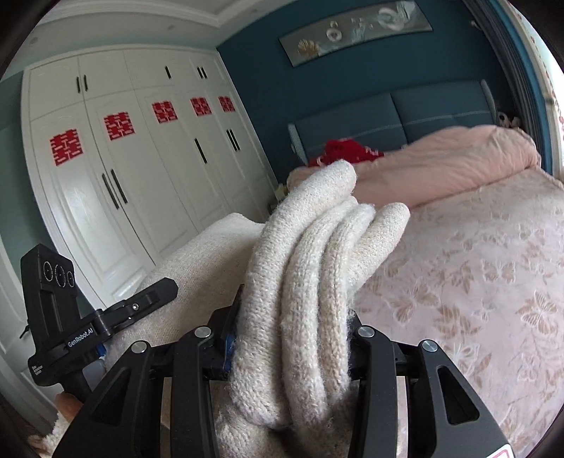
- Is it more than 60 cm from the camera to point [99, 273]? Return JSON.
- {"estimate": true}
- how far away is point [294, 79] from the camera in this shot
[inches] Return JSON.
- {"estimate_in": 65.7}
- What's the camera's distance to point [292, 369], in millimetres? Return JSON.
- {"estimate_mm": 69}
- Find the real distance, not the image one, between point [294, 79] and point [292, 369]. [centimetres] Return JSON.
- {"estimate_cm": 221.8}
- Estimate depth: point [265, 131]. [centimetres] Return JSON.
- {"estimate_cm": 204.5}
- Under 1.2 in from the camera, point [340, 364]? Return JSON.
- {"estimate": false}
